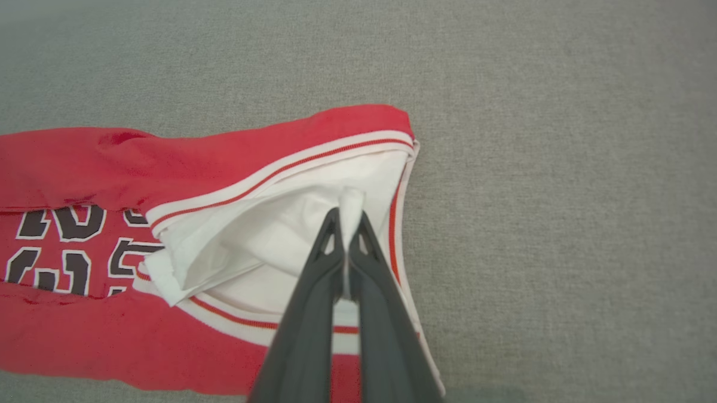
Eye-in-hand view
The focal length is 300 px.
[INFO] pixel <623, 182> vs pixel <169, 46> nearer camera: pixel <623, 182>
[INFO] lens-to-pixel <367, 5> distance (inches): 9.8
[INFO] pixel <610, 105> compared to pixel <466, 378>, nearer: pixel <466, 378>
[INFO] depth at pixel <175, 309> (inches): 6.0
[INFO] pixel <82, 23> camera distance (inches): 11.9
[INFO] pixel <610, 105> ↔ pixel <169, 46> distance (inches): 13.9
